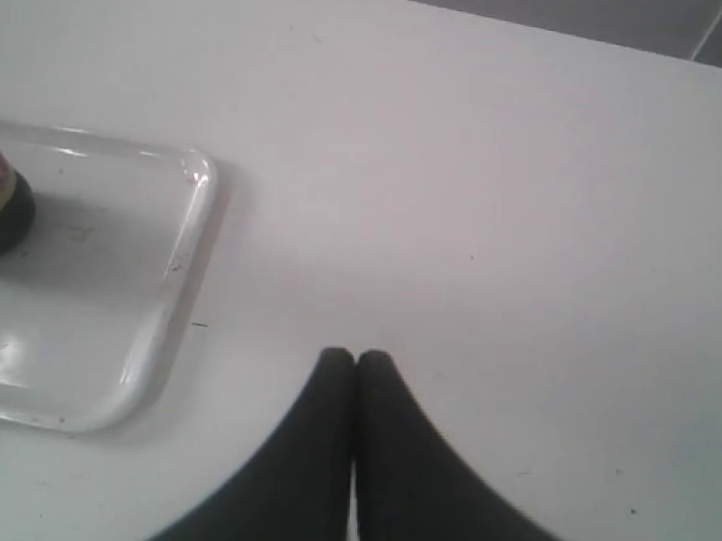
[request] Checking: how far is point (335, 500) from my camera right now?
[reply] Roughly 0.072 metres
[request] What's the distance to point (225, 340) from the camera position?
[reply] Roughly 0.358 metres
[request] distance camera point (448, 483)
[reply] Roughly 0.076 metres
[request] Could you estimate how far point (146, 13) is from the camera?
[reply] Roughly 0.496 metres
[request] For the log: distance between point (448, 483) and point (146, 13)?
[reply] Roughly 0.517 metres
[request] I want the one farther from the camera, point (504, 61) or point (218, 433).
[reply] Point (504, 61)
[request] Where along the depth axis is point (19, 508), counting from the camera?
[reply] Roughly 0.312 metres
